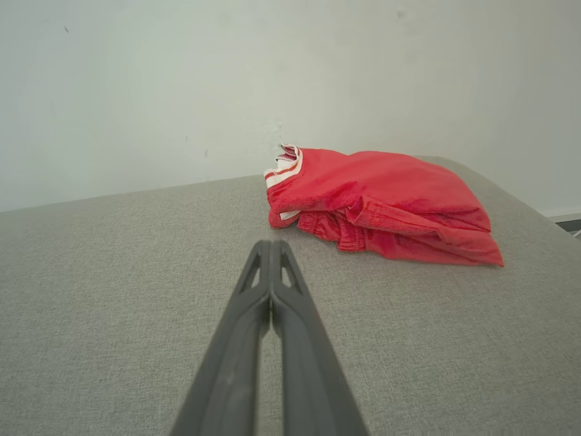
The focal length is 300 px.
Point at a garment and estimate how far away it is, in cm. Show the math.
Position in the image: (378, 199)
Opposite edges: (267, 195), (487, 214)
Span in the image = sqrt((487 - 267)^2 + (214 - 195)^2) = 221 px
Physical span: about 19.8 cm
Distance from the camera = focal length * physical span / span in the image = 300 * 19.8 / 221 = 26.9 cm
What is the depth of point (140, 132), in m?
0.560
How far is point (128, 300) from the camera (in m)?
0.250
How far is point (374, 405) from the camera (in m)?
0.175
